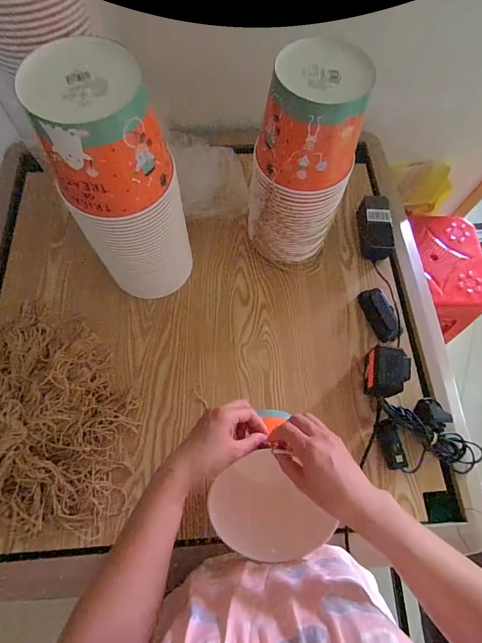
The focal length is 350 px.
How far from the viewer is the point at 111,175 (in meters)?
0.41

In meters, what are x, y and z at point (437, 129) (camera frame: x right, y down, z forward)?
(0.743, -0.725, 1.305)

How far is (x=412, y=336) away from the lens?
2.273 feet

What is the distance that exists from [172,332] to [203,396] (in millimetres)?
138

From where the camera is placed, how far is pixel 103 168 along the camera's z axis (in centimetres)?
39.4

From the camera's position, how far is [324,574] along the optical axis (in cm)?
39.6

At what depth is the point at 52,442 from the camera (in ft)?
1.81

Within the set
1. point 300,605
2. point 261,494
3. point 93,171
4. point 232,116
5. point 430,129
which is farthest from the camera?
point 430,129

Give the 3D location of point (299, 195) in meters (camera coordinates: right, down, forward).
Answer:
(0.091, -0.196, 0.537)

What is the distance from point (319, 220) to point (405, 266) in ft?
0.82

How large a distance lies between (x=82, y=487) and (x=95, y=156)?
489 millimetres

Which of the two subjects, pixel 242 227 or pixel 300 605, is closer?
pixel 300 605

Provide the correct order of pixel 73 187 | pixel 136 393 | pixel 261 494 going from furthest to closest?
pixel 136 393 > pixel 261 494 > pixel 73 187

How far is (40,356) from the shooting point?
604mm

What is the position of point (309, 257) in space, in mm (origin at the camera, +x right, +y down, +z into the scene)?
(145, -135, 731)

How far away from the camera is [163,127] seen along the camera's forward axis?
694 millimetres

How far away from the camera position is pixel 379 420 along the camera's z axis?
59.6 centimetres

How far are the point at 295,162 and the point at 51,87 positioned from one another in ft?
1.01

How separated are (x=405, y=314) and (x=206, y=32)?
2.174ft

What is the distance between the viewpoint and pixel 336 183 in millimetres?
548

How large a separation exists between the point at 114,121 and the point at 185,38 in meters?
0.43

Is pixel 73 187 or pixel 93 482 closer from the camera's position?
pixel 73 187

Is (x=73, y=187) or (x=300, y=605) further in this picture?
(x=73, y=187)
